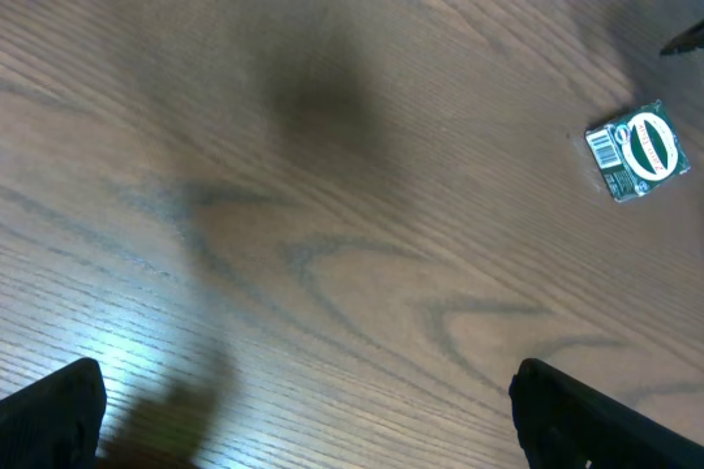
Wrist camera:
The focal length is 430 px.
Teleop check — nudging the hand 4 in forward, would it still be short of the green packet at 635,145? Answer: yes
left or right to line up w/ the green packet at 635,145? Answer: right
